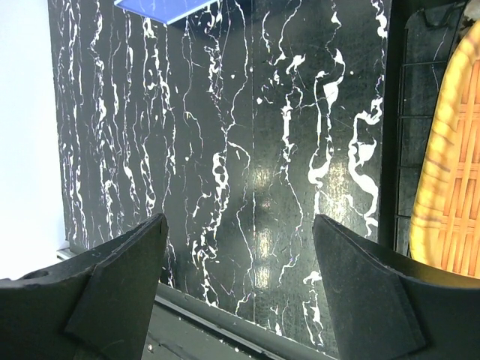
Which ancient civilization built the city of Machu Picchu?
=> The Inca civilization built Machu Picchu in the 15th century.
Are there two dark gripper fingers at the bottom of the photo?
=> Yes, there are two.
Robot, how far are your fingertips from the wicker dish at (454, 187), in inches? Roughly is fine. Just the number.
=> 5
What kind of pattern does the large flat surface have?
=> It has irregular white veins running across a dark background, like marble.
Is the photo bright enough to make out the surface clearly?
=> Yes, the scene is lit well enough to see the surface clearly, with some soft reflections on it.
